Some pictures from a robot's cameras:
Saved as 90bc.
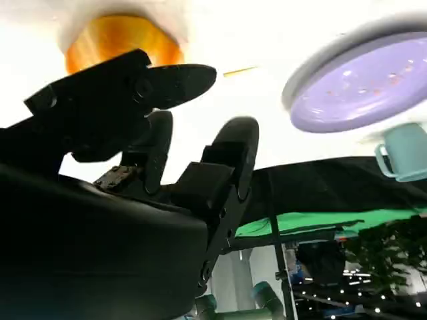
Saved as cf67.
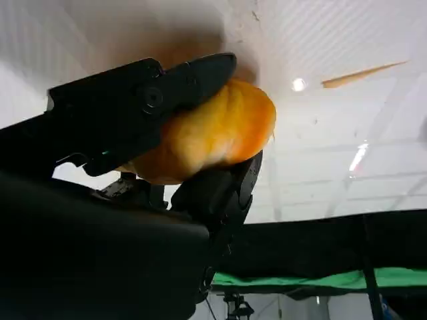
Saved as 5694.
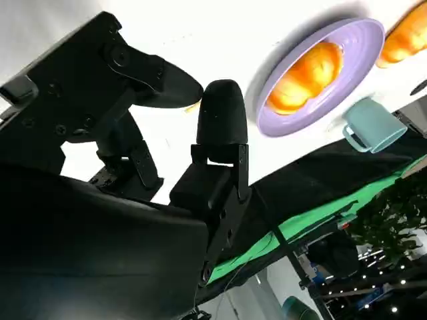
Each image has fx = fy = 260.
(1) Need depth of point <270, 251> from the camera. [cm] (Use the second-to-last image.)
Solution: 60.2 cm.
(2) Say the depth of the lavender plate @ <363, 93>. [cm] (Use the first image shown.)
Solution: 36.1 cm.
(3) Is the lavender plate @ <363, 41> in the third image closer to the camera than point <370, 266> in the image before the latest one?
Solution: Yes.
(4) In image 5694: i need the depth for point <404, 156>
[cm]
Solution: 92.0 cm.
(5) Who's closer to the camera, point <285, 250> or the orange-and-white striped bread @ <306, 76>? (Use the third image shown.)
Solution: The orange-and-white striped bread @ <306, 76>.
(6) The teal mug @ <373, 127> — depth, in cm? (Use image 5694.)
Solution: 50.5 cm.
